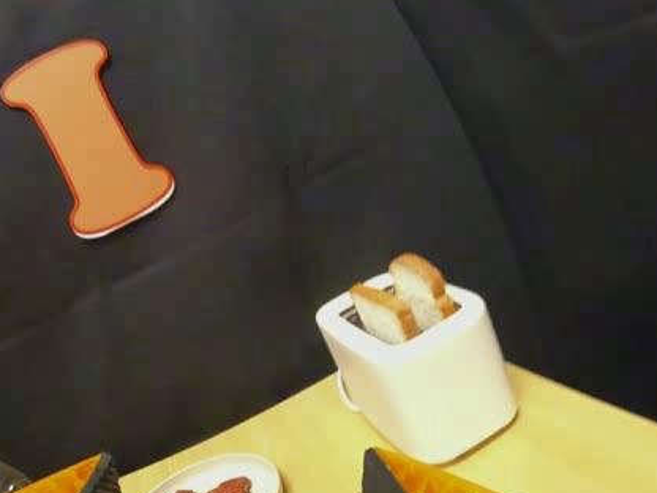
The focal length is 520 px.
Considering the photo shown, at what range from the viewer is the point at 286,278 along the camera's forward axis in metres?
0.746

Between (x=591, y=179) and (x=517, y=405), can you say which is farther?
(x=591, y=179)

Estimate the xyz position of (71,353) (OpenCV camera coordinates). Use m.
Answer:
(-0.365, 0.181, 0.653)

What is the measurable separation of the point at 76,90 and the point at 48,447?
626mm

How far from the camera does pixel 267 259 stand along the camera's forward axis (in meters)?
0.733

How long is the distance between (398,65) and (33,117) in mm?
559

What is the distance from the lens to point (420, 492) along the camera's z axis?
11.9cm

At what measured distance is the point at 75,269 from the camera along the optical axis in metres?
0.645

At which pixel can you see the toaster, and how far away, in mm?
[424,373], 384 mm

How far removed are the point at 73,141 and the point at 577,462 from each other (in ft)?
2.376

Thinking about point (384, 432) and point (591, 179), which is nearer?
point (384, 432)

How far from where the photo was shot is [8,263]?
606mm

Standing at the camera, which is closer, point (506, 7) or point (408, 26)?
point (506, 7)

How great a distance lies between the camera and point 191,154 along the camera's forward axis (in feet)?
2.244

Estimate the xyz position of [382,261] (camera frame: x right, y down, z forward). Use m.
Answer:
(0.084, 0.026, 0.775)

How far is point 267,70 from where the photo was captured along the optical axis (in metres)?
0.701

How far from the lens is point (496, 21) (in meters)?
0.641

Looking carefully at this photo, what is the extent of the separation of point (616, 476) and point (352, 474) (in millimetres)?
266
